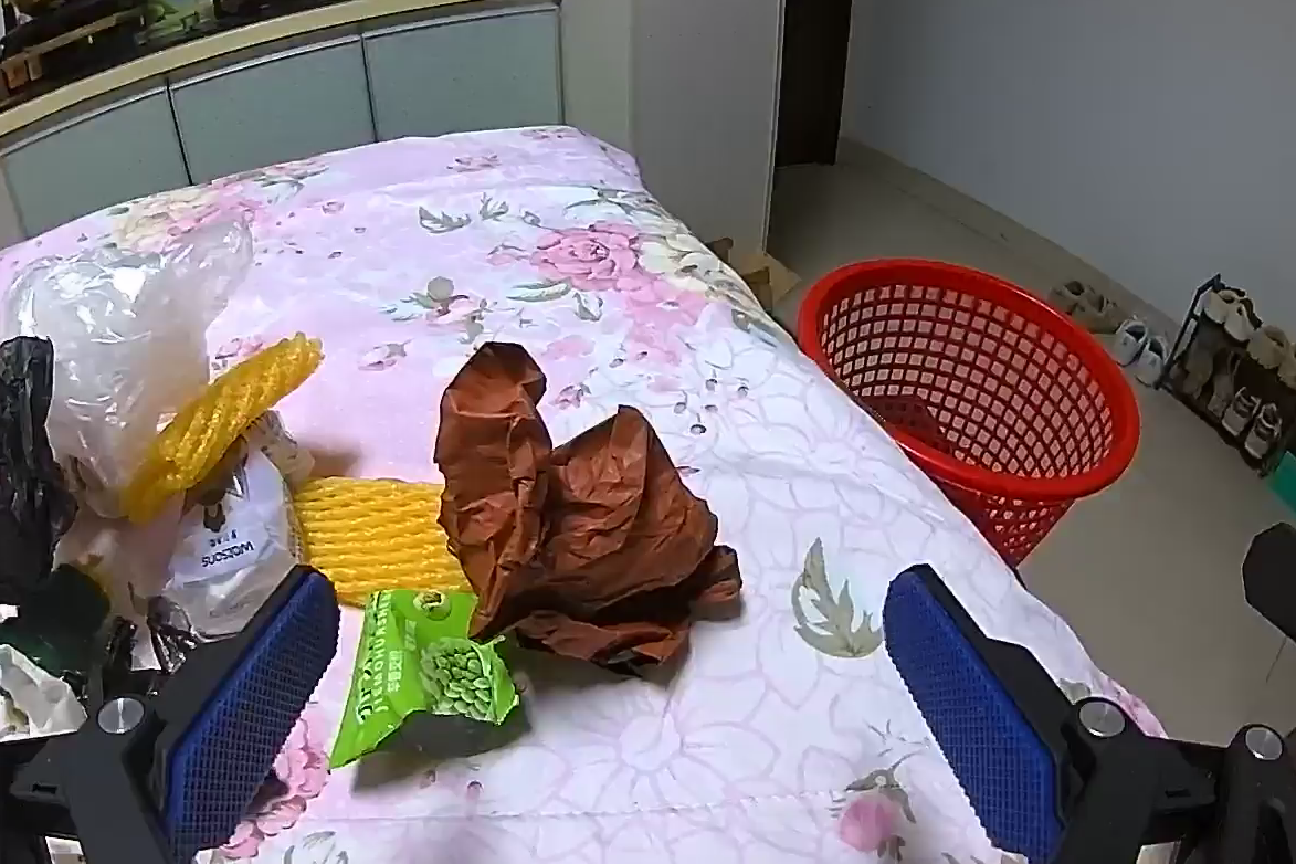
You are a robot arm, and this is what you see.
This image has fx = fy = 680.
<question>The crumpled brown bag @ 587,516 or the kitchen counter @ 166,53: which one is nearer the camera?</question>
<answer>The crumpled brown bag</answer>
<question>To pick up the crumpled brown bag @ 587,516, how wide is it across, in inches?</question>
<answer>2.3 inches</answer>
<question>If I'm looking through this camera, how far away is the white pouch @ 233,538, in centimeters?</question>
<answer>18.4 centimeters</answer>
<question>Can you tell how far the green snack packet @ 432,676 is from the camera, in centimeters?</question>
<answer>15.8 centimeters</answer>
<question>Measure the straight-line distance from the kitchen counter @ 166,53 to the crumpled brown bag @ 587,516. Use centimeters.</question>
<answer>120.0 centimeters</answer>
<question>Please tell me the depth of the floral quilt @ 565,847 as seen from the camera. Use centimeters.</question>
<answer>14.1 centimeters</answer>
